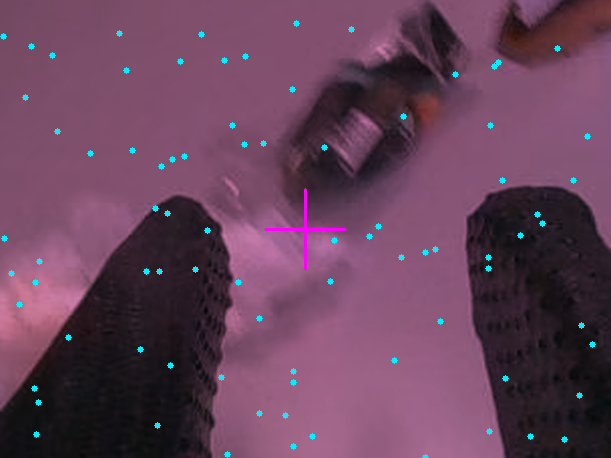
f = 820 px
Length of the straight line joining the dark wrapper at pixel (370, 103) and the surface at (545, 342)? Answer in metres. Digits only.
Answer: 0.270
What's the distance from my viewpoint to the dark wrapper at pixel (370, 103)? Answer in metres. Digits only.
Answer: 0.339
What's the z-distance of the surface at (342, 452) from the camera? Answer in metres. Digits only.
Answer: 0.240
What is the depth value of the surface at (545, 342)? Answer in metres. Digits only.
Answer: 0.077
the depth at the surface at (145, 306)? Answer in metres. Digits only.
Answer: 0.075
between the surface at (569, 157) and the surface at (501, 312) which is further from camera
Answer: surface at (569, 157)
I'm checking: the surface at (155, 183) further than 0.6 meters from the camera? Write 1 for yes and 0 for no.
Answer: 0
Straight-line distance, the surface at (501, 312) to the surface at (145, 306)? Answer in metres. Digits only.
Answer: 0.039
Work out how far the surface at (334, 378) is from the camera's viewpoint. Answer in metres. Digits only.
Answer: 0.262
